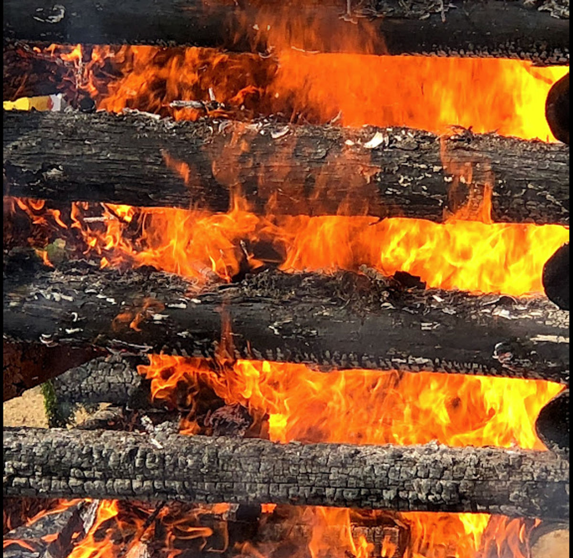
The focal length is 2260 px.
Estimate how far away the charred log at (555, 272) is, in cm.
420.0
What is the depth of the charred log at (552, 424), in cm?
424.2
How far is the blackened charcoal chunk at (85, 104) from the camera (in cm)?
472.8
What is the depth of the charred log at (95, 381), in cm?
512.6
